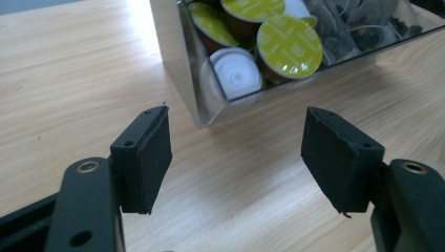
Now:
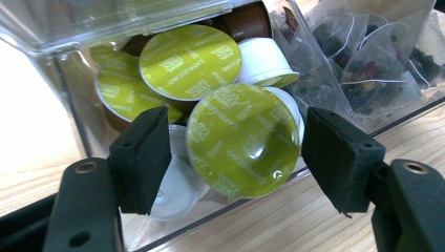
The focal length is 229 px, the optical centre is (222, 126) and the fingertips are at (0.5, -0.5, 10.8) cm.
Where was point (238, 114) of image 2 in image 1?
[287, 30]
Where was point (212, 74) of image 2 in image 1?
[268, 8]
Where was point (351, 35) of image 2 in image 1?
[348, 4]
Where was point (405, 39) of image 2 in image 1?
[387, 8]
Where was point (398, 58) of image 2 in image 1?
[382, 15]
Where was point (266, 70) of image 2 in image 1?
[297, 13]
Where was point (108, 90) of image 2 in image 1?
[198, 18]
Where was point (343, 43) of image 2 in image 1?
[344, 8]
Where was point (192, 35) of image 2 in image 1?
out of view
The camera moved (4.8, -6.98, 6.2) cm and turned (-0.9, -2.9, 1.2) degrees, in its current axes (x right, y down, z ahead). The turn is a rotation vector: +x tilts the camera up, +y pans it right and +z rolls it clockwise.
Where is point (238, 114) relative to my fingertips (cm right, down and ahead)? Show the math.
Match in image 1: (287, 30)
Lens distortion: small
Corrected for the turn = (287, 30) rotated by (0.9, 2.9, -1.2) degrees = (298, 23)
Disparity in y = 23 - 114 = -91 px
Pixels from centre = 23 - 126 = -103 px
Depth = (focal length × move down - pixels from centre × move ahead) / disparity = (229 × (-6.98) - (-103) × 6.2) / (-91) = (-1598.42 - (-638.6)) / (-91) = -959.82 / (-91) = 10.5 cm
Right of the camera = (x - centre x) × depth / focal length = (238 - 222) × 10.5 / 229 = 0.7 cm
Down from the camera = (y - centre y) × depth / focal length = (114 - 126) × 10.5 / 229 = -0.6 cm
Offset = (right, down, depth) - fingertips = (0.7, -0.6, 10.5) - (0.5, -0.5, 10.8) = (0.2, -0.1, -0.3) cm
Is that point where the fingertips would close? yes
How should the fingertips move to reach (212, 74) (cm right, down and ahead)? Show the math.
Match in image 1: (268, 8)
Lens distortion: small
Corrected for the turn = (268, 8) rotated by (0.9, 2.9, -1.2) degrees = (278, 1)
Disparity in y = 1 - 74 = -73 px
Pixels from centre = 1 - 126 = -125 px
Depth = (focal length × move down - pixels from centre × move ahead) / disparity = (229 × (-6.98) - (-125) × 6.2) / (-73) = (-1598.42 - (-775)) / (-73) = -823.42 / (-73) = 11.3 cm
Right of the camera = (x - centre x) × depth / focal length = (212 - 222) × 11.3 / 229 = -0.5 cm
Down from the camera = (y - centre y) × depth / focal length = (74 - 126) × 11.3 / 229 = -2.6 cm
Offset = (right, down, depth) - fingertips = (-0.5, -2.6, 11.3) - (0.5, -0.5, 10.8) = (-1.0, -2.1, 0.5) cm
Is that point where the fingertips would close? no
